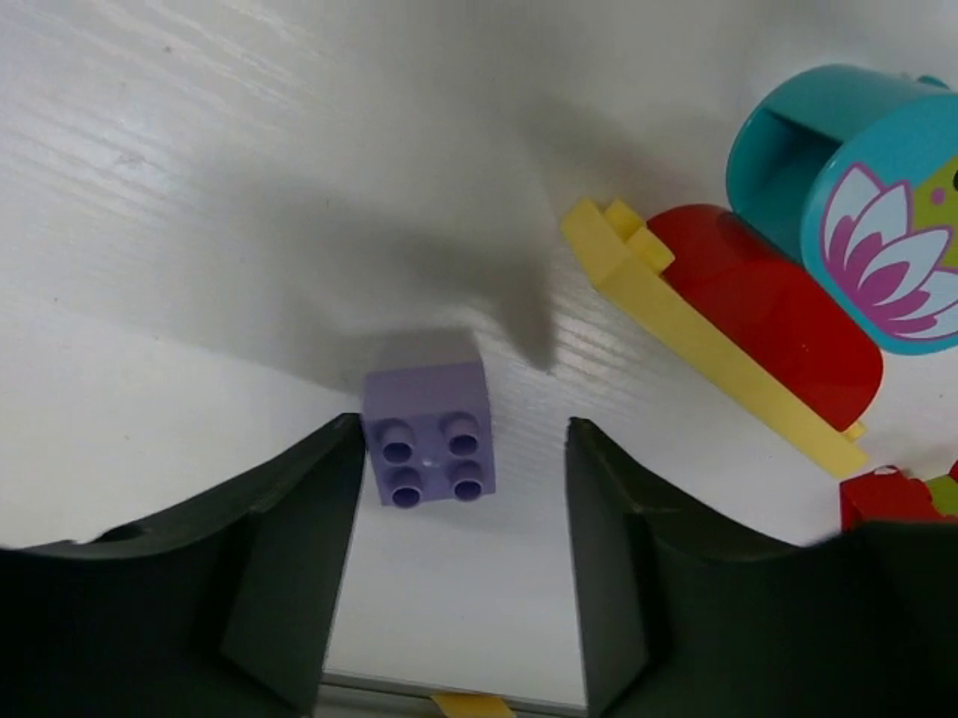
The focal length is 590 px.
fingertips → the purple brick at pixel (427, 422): 1.1 centimetres
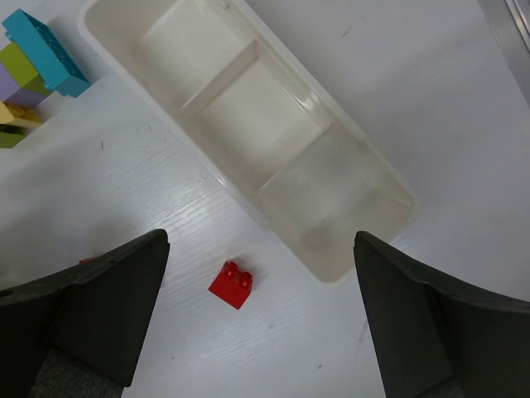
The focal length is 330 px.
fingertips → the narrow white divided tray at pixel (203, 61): 19.7 centimetres
